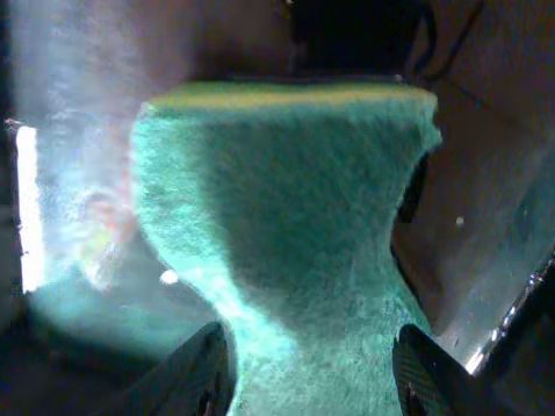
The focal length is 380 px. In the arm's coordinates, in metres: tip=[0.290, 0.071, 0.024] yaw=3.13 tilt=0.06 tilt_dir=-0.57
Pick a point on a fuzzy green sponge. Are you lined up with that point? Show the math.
Fuzzy green sponge: pixel (285, 231)
Spot straight below the gripper: (307, 325)
Error right in the image ≈ -0.005 m
Error up in the image ≈ 0.028 m
Image right, in the arm's axes = (cos(yaw), sin(yaw)) = (cos(3.13), sin(3.13)) = (-1.000, 0.012)
Image up, in the arm's axes = (-sin(yaw), cos(yaw)) = (-0.012, -1.000)
Move = error right · image right + error up · image up = -0.005 · (-1.000, 0.012) + 0.028 · (-0.012, -1.000) = (0.005, -0.028) m
Target = tip + move = (0.290, 0.071) + (0.005, -0.028) = (0.295, 0.043) m
Length of the move = √(0.005² + (-0.028)²) = 0.028 m
Lined up (within 0.02 m)? 0.028 ≥ 0.02, so no
